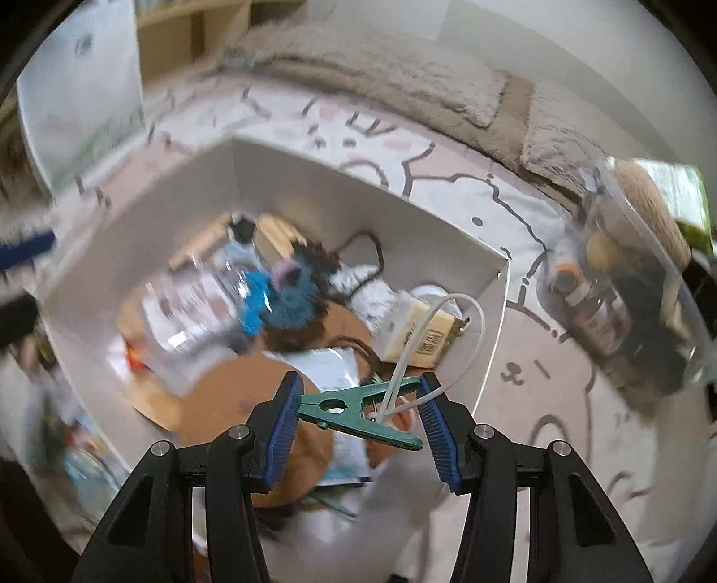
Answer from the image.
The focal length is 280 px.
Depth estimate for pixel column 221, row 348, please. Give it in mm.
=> Pixel column 221, row 348 sits about 170 millimetres away.
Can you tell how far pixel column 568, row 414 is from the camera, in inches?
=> About 10.4 inches.
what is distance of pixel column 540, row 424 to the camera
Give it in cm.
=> Somewhere near 25.3 centimetres.
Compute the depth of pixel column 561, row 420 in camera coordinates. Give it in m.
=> The camera is 0.258 metres from pixel column 561, row 420.
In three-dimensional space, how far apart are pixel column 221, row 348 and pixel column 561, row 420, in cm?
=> Approximately 37.5 centimetres.
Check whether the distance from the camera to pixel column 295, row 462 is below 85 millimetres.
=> no
